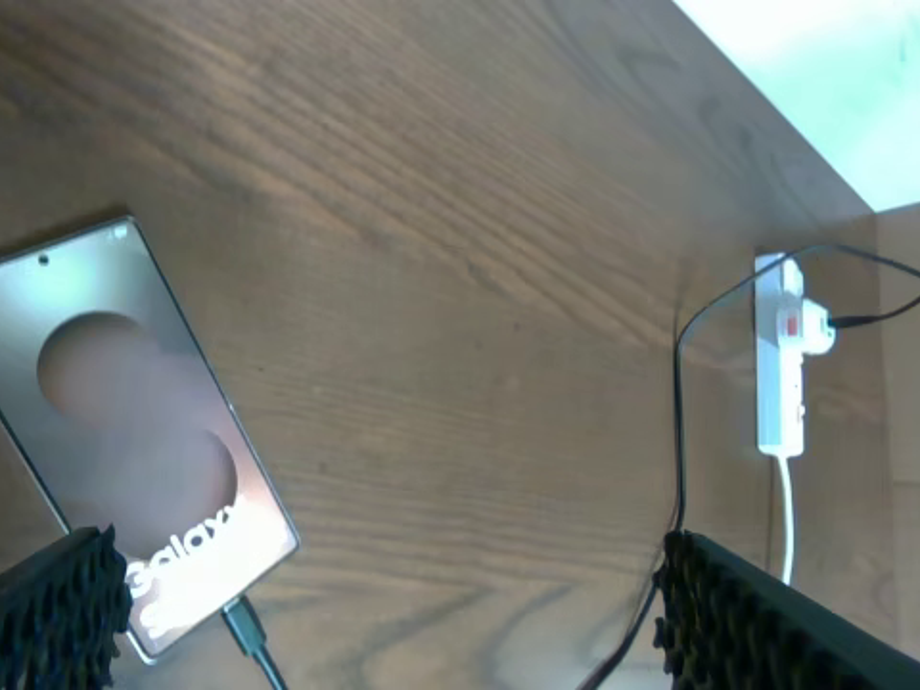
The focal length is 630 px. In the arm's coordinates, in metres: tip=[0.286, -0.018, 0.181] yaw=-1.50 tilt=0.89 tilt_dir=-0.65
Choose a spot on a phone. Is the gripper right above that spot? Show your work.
Phone: at (64, 322)
Where the gripper would land: (96, 493)
Gap right in the picture ≈ -0.018 m
Gap up in the picture ≈ 0.063 m
Picture right, in the arm's axes = (cos(yaw), sin(yaw)) = (cos(-1.50), sin(-1.50)) = (0.071, -0.997)
Picture up, in the arm's axes = (-sin(yaw), cos(yaw)) = (0.997, 0.071)
Move = gap right × picture right + gap up × picture up = -0.018 × (0.071, -0.997) + 0.063 × (0.997, 0.071) = (0.062, 0.022) m
Goal = tip + move = (0.286, -0.018) + (0.062, 0.022) = (0.348, 0.004) m
Length of the move = √(0.062² + 0.022²) = 0.066 m
Lined up (within 0.02 m)? 0.066 ≥ 0.02, so no
